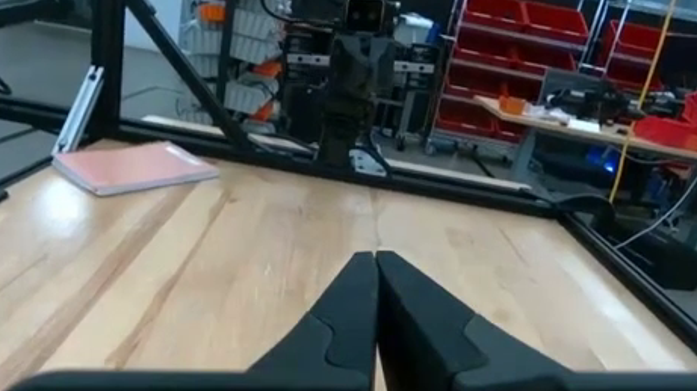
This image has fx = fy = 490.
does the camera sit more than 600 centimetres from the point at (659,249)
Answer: no
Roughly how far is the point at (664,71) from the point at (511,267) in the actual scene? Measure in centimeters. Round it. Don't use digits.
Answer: three hundred sixty-two centimetres
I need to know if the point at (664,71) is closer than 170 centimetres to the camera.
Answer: no
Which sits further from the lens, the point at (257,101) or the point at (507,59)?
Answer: the point at (507,59)
